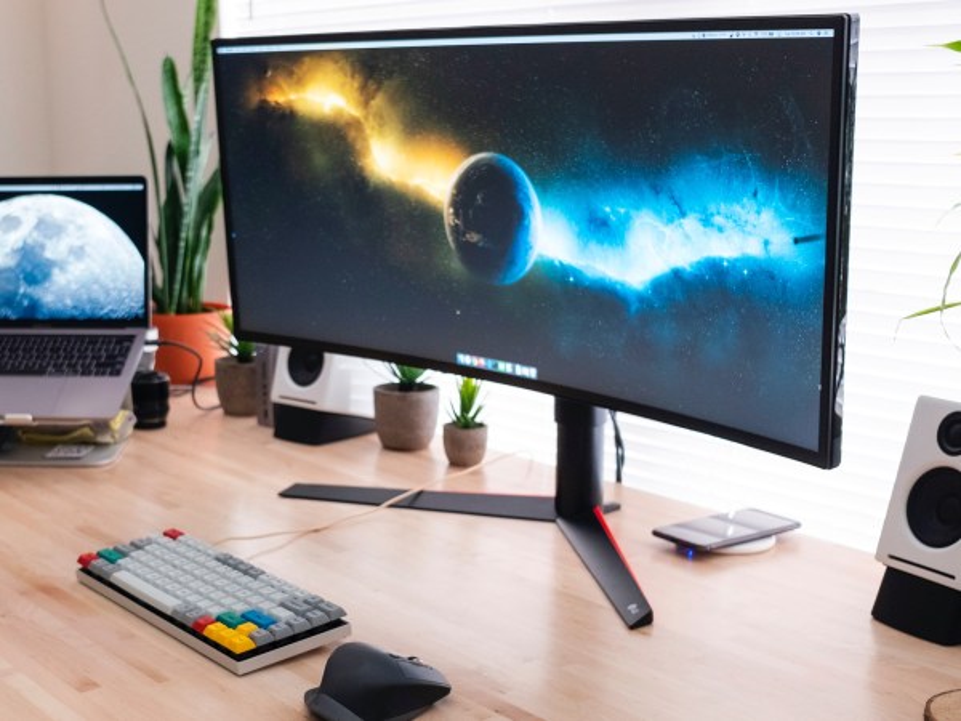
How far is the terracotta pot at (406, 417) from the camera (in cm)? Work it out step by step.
Opposite edges: (396, 383), (396, 451)
Physical size parallel to the image plane ≈ 9.7 cm
Size in the image = 451 - 383 = 68 px
Focal length ≈ 1320 px
Distance from the camera = focal length × physical size / size in the image = 1320 × 9.7 / 68 = 188.3 cm
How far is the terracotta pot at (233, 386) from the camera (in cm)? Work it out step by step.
Opposite edges: (234, 357), (234, 417)
Physical size parallel to the image plane ≈ 9.4 cm
Size in the image = 417 - 357 = 60 px
Distance from the camera = focal length × physical size / size in the image = 1320 × 9.4 / 60 = 206.8 cm
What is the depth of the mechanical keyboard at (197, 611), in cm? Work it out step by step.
Opposite edges: (77, 560), (349, 633)
Physical size parallel to the image plane ≈ 27.8 cm
Size in the image = √((349 - 77)² + (633 - 560)²) = 282 px
Distance from the camera = focal length × physical size / size in the image = 1320 × 27.8 / 282 = 130.1 cm
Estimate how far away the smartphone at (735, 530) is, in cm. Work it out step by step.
Opposite edges: (653, 534), (800, 524)
Physical size parallel to the image plane ≈ 17.0 cm
Size in the image = √((800 - 653)² + (534 - 524)²) = 147 px
Distance from the camera = focal length × physical size / size in the image = 1320 × 17.0 / 147 = 152.7 cm
